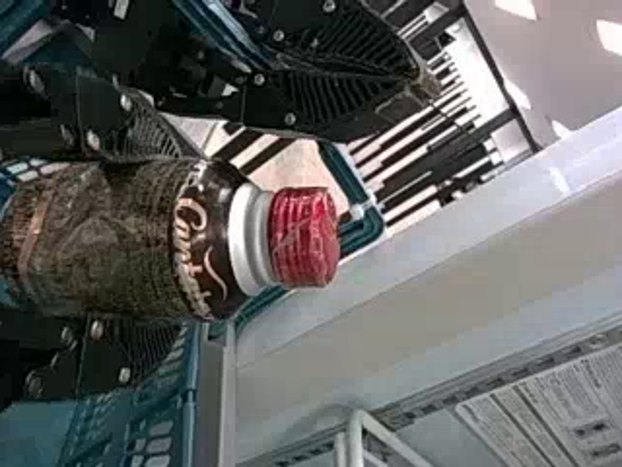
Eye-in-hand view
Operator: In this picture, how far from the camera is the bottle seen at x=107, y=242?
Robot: 0.131 m
